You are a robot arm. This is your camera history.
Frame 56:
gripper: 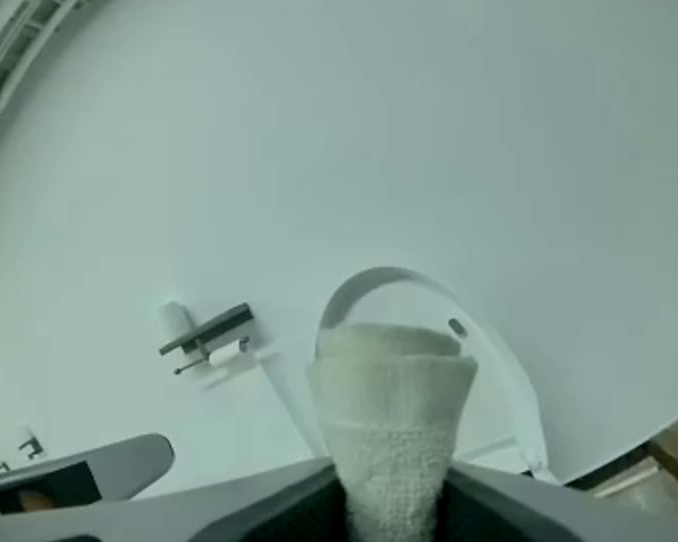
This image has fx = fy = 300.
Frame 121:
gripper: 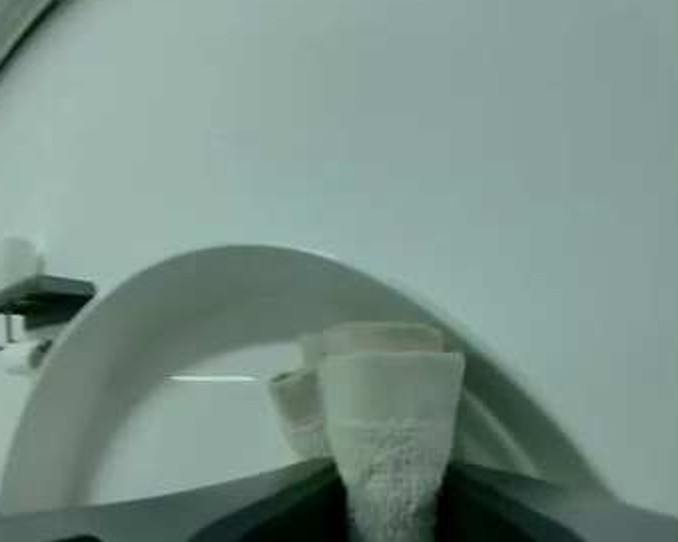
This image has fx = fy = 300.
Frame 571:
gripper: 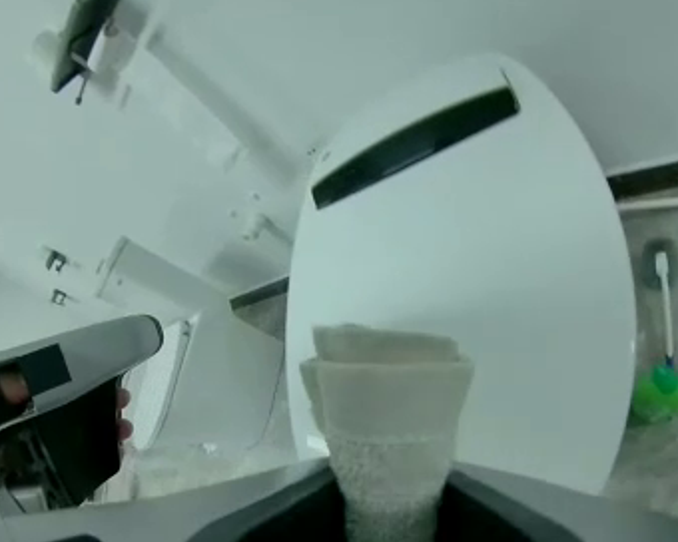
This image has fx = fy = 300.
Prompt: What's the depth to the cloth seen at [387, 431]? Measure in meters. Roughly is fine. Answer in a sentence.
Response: From where the picture was taken, the cloth seen at [387, 431] is about 0.07 m away.

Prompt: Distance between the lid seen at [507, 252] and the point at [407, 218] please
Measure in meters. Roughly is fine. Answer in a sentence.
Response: As the crow flies, the lid seen at [507, 252] to the point at [407, 218] is 0.12 m.

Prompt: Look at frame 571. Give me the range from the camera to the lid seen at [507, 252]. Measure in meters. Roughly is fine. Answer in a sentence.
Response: The camera is separated from the lid seen at [507, 252] by 0.23 m.

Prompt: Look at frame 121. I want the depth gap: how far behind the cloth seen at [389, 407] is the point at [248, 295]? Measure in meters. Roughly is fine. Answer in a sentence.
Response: The point at [248, 295] sits deeper in the scene than the cloth seen at [389, 407], by 0.07 m.

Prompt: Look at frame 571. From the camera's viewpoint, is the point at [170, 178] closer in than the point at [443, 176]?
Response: No

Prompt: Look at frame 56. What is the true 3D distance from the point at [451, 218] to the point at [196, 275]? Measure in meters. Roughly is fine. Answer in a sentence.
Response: The segment joining the point at [451, 218] and the point at [196, 275] has a length of 0.71 m.

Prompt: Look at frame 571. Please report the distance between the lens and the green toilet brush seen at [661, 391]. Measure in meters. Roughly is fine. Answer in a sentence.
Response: Looking through the camera, the green toilet brush seen at [661, 391] is about 0.24 m away.

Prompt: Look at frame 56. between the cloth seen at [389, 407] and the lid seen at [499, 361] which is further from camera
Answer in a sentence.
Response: Of the cloth seen at [389, 407] and the lid seen at [499, 361], the more distant from the viewpoint is the lid.

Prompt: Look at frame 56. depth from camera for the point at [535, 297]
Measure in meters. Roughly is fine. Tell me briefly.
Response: The camera depth at the point at [535, 297] is 0.67 m.

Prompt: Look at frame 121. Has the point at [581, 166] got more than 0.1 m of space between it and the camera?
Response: Yes

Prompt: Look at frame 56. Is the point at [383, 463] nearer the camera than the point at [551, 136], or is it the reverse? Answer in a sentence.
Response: Of the point at [383, 463] and the point at [551, 136], the lower depth value goes to the point at [383, 463].

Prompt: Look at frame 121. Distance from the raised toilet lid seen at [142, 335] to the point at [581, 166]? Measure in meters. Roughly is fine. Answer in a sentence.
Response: A straight line from the point at [581, 166] to the raised toilet lid seen at [142, 335] would be 0.35 m long.

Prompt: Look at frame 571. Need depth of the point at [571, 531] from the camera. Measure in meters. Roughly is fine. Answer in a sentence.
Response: The point at [571, 531] has a depth from the camera of 0.04 m.

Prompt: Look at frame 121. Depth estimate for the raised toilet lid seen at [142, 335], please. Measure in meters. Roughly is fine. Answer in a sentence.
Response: The camera depth at the raised toilet lid seen at [142, 335] is 0.16 m.

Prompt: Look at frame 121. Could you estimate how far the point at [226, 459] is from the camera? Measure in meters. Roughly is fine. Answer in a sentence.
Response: Along the camera's viewing axis, the point at [226, 459] is 0.13 m out.

